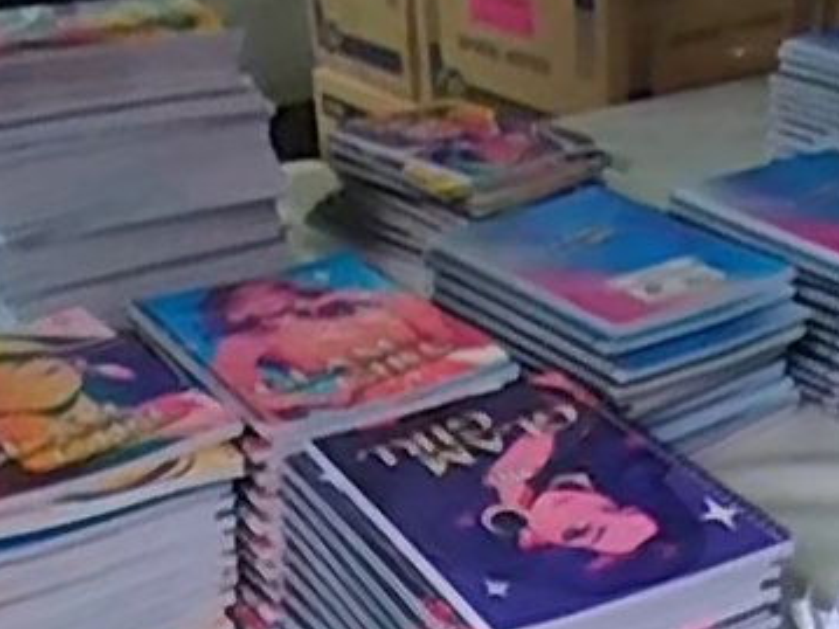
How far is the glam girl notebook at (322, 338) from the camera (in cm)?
83.5
